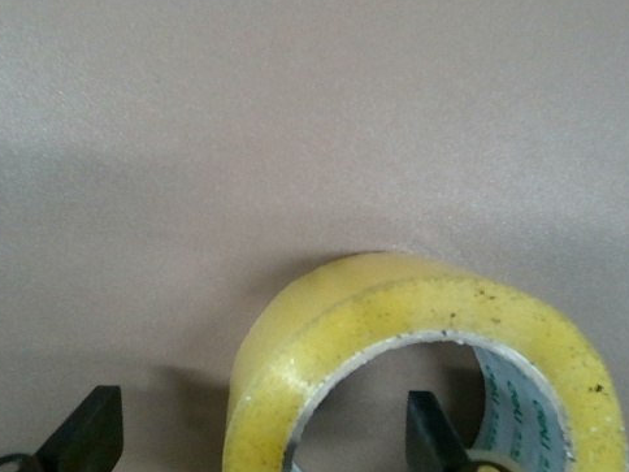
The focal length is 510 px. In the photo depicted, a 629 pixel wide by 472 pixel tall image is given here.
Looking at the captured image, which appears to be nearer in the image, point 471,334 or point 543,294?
point 471,334

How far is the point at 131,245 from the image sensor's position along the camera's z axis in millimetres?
163

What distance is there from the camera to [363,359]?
0.130 metres

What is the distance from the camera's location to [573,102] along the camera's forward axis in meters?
0.178

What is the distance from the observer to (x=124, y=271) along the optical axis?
164 millimetres

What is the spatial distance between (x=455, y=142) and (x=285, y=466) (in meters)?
0.116

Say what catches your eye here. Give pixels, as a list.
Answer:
- yellowish translucent tape ring (397, 360)

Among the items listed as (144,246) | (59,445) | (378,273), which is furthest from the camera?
(144,246)

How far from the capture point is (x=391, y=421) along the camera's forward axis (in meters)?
0.180

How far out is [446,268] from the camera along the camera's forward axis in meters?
0.167

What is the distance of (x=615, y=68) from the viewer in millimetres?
178

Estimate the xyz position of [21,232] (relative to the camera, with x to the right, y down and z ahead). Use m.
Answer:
(-0.095, -0.001, 0.159)

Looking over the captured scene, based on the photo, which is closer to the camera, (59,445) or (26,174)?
(59,445)

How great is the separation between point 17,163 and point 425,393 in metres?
0.145

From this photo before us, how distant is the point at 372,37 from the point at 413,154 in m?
0.041

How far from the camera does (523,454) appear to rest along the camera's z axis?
15.9cm

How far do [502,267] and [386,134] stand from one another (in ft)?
0.204

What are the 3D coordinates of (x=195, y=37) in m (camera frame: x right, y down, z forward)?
(-0.038, -0.064, 0.160)
